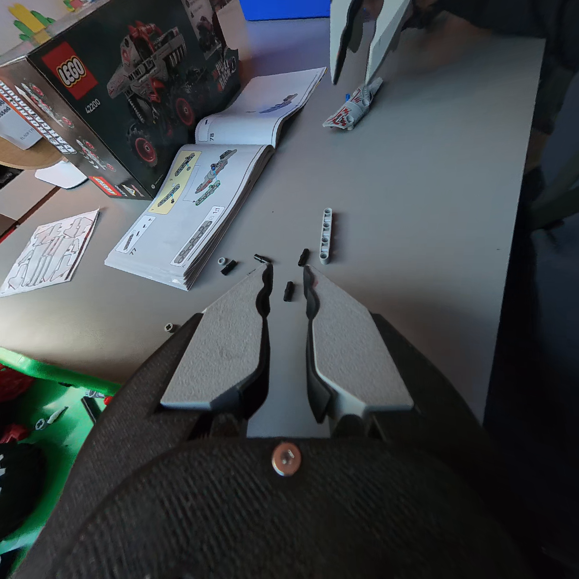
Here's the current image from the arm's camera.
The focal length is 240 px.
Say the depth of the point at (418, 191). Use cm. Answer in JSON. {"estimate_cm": 21.0}
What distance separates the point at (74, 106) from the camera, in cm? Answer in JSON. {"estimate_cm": 21.6}
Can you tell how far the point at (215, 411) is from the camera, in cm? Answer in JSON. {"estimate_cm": 6.3}
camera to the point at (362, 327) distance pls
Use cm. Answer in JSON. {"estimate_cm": 8.9}
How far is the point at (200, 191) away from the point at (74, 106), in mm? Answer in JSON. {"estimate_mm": 120}
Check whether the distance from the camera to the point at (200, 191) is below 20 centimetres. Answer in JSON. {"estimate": false}
